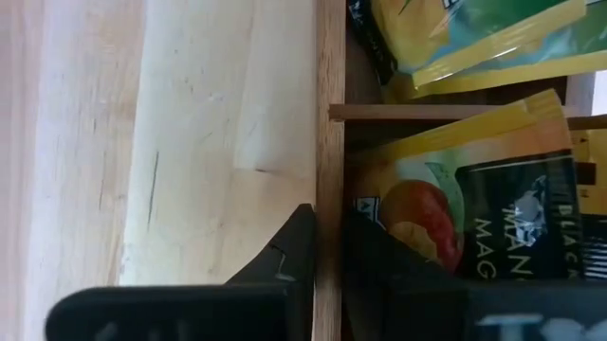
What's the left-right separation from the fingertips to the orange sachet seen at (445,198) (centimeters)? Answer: 2.3 right
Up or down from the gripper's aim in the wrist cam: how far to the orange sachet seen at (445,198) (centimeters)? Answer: 2.4 up
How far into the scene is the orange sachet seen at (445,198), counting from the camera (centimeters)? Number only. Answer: 7.2
